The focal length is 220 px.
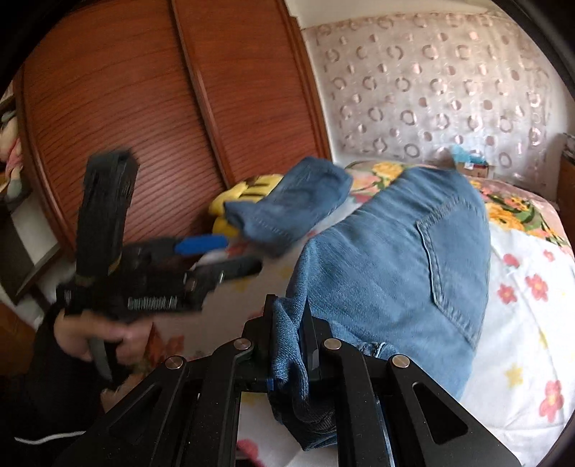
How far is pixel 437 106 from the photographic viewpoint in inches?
46.61

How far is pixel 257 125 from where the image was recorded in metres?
0.94

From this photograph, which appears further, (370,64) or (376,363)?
(370,64)

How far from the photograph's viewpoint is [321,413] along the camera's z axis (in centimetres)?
7.4

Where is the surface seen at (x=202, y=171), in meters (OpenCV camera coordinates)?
(-0.331, -0.306, 0.836)

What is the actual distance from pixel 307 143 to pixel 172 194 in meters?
0.81

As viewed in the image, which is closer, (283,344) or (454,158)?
(283,344)

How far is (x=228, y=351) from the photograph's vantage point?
0.249 ft

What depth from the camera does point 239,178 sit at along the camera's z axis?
95.1 cm

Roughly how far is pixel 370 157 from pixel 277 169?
1.28 m

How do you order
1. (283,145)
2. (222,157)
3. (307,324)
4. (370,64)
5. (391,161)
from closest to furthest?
(307,324) < (222,157) < (283,145) < (370,64) < (391,161)

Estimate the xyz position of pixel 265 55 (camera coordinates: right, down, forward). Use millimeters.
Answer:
(-96, -966, 826)

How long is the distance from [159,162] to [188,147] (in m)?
0.14

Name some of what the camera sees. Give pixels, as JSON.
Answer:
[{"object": "pants", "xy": [395, 269]}]

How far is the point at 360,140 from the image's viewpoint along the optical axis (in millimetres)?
1883

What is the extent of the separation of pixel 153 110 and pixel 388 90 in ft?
5.72

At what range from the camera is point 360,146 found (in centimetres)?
192.2

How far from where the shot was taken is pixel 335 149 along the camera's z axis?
2147 millimetres
